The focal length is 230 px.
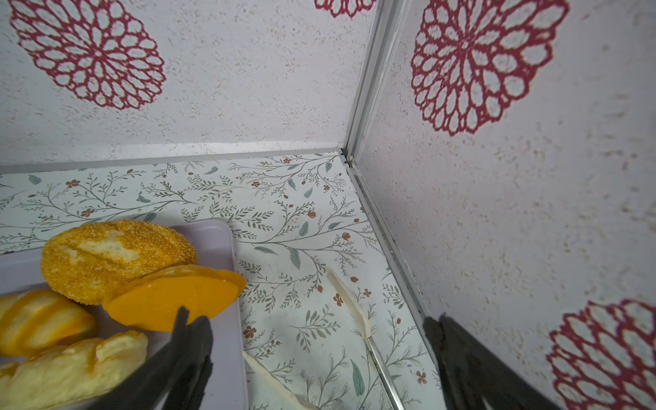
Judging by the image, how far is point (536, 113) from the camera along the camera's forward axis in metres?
0.231

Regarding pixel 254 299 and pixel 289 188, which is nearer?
pixel 254 299

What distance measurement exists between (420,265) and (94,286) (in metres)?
0.463

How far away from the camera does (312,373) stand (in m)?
0.280

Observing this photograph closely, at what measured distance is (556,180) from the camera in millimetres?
222

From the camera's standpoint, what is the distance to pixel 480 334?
1.039 feet

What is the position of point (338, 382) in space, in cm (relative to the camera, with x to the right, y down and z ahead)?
(1.5, 20.8, 27.9)

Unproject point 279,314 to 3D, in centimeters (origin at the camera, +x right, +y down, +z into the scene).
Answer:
(-6.4, 14.8, 31.5)

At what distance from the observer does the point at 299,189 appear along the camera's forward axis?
465 millimetres

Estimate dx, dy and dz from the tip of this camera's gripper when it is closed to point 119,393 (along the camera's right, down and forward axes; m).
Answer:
(-0.052, -0.004, -0.036)

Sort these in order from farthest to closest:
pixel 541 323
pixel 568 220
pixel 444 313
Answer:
pixel 444 313 → pixel 541 323 → pixel 568 220

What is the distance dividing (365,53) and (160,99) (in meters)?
0.402

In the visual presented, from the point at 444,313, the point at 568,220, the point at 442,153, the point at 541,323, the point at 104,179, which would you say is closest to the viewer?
the point at 568,220

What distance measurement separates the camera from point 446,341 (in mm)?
89

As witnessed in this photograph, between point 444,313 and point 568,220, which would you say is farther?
point 444,313

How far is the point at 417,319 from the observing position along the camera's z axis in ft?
1.128

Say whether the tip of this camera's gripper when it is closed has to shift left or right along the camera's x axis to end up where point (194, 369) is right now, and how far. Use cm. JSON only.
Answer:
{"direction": "left", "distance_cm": 4.7}

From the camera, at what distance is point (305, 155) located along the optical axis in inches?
21.09

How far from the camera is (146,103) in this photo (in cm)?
41.9

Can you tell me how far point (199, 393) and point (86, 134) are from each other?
553mm

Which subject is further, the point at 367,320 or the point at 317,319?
the point at 317,319

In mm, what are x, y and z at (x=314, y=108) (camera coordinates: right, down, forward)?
(-25, -193, 520)

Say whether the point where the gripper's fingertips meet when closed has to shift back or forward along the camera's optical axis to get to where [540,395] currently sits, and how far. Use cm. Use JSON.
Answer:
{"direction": "back", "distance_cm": 3.5}

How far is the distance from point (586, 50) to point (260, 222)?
1.392 feet

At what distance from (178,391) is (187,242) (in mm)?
286

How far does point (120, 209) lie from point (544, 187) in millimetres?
578

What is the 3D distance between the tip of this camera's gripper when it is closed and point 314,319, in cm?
24.7
